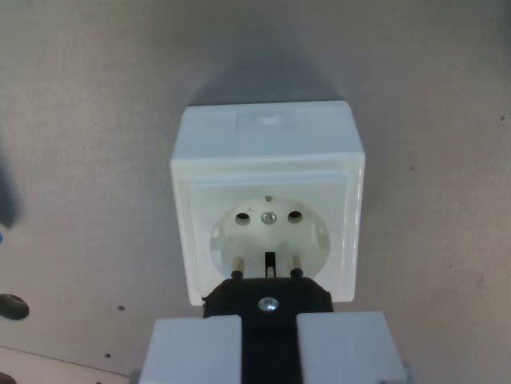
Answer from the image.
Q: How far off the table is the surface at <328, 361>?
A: 11.1 cm
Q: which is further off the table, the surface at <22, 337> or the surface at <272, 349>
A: the surface at <272, 349>
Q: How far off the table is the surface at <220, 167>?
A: 4.7 cm
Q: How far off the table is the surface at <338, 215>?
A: 4.8 cm
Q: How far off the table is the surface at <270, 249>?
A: 3.4 cm
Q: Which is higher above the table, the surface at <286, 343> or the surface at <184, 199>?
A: the surface at <286, 343>
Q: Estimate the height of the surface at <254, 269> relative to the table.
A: 3.9 cm
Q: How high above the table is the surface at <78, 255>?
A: 0.0 cm
